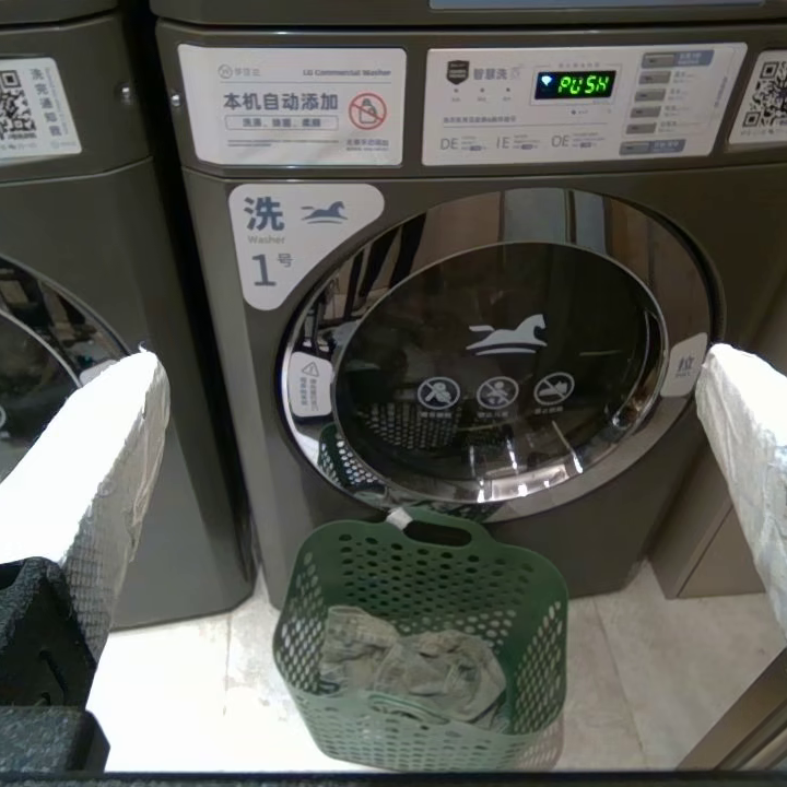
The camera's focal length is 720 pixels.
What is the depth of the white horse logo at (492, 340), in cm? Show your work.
Physical size ≈ 8.3 cm
Endpoints: (466, 345), (534, 333)
Size in pixels = √((534 − 466)² + (345 − 333)²) = 69 px
Distance from the camera = focal length × physical size ÷ size in pixels = 720 × 8.3 ÷ 69 = 86.6 cm
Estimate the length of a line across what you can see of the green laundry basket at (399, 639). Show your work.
Physical size ≈ 40.6 cm
Endpoints: (274, 638), (565, 642)
Size in pixels = √((565 − 274)² + (642 − 638)²) = 291 px
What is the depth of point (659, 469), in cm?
105.0
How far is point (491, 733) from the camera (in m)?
0.884
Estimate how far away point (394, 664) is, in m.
1.118
